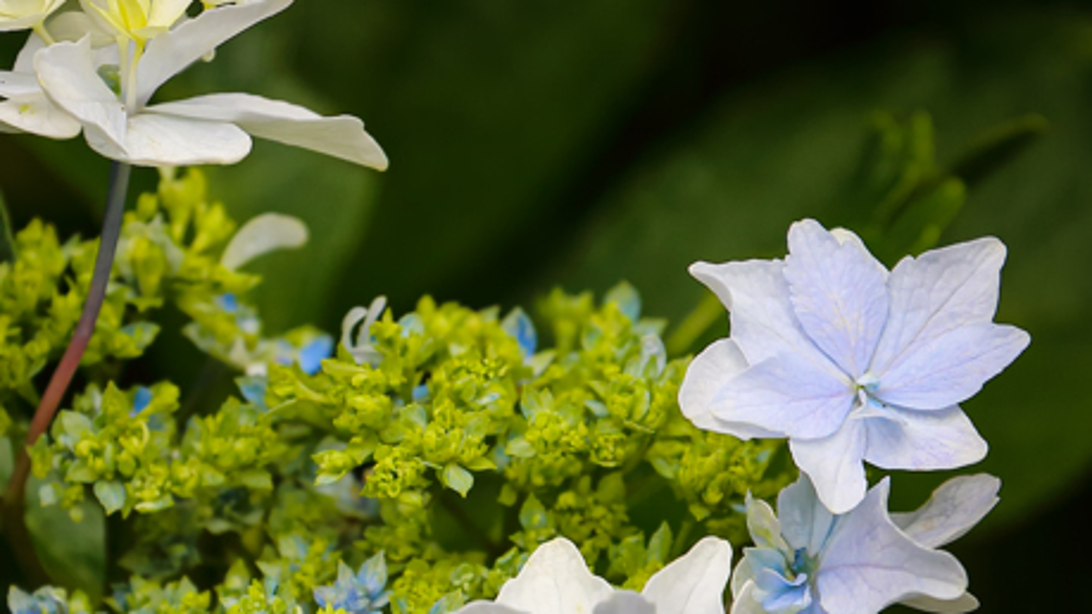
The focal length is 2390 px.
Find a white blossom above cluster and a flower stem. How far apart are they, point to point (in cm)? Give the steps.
White blossom above cluster: at (136, 48), depth ≈ 24.2 cm
Flower stem: at (79, 339), depth ≈ 25.3 cm
Offset in the image plane ≈ 2.9 cm
Depth offset = 25.3 - 24.2 = 1.1 cm
Distance = √(offset in the image plane² + depth offset²) = √(2.9² + 1.1²) = 3.1 cm
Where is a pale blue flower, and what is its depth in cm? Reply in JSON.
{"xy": [852, 355], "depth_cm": 23.4}
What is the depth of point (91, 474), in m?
0.252
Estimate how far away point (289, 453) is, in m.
0.258
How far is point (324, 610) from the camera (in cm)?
24.1
